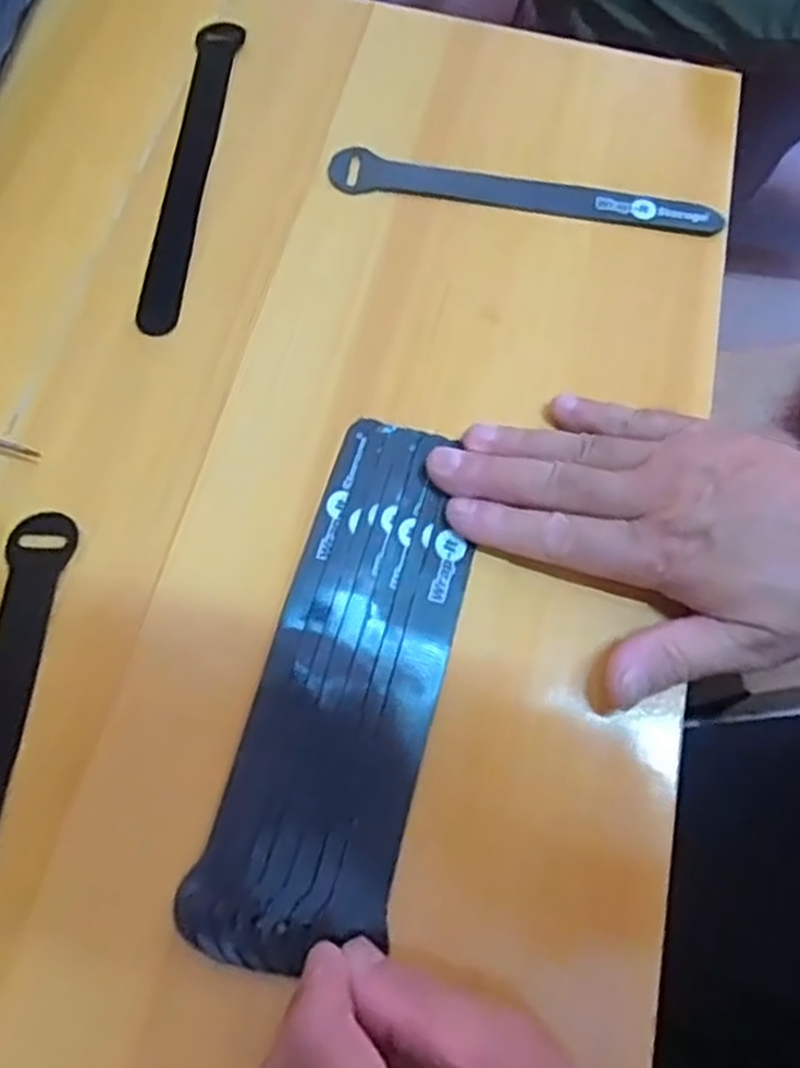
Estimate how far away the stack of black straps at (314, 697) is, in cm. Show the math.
Endpoints: (389, 424), (269, 973)
Actual size ≈ 21.7 cm
Apparent size = √((389 - 269)² + (973 - 424)²) = 562 px
Focal length ≈ 810 px
Distance = focal length × actual size / apparent size = 810 × 21.7 / 562 = 31.3 cm
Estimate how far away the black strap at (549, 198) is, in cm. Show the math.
Endpoints: (326, 168), (724, 216)
Actual size ≈ 20.4 cm
Apparent size = √((724 - 326)² + (216 - 168)²) = 401 px
Distance = focal length × actual size / apparent size = 810 × 20.4 / 401 = 41.2 cm
